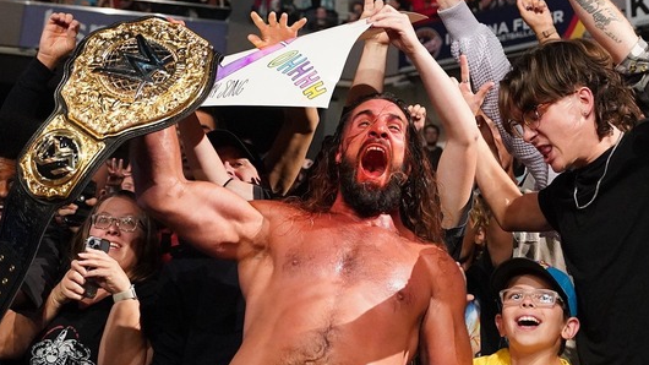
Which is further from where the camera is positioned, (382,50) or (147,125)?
(382,50)

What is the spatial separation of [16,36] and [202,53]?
12459mm

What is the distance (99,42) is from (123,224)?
4.15ft

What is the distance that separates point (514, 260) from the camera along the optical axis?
2.88 m

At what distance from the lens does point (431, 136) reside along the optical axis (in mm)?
7853

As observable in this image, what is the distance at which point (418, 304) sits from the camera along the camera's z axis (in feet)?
8.28

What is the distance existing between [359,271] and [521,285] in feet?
2.09

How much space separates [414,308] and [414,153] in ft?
1.93

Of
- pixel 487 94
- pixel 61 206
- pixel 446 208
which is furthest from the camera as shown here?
pixel 487 94

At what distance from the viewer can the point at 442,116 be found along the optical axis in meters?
2.87

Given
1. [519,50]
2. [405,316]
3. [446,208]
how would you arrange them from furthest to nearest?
[519,50]
[446,208]
[405,316]

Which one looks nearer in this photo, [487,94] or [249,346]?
[249,346]

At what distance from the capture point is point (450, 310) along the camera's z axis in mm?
2577

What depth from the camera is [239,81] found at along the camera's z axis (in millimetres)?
2834

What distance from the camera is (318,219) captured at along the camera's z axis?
2692mm

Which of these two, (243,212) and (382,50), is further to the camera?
(382,50)

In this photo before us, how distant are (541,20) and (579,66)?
1.01m

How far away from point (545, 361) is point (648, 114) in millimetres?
985

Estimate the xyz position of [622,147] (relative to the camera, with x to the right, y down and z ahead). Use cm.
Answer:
(87, -10, 255)

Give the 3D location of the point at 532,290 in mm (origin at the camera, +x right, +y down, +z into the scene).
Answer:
(661, 345, 2809)

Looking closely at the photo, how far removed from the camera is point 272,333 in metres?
2.38

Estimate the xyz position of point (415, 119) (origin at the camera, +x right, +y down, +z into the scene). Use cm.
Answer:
(33, -23, 314)

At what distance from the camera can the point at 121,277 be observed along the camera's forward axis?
2.96 m
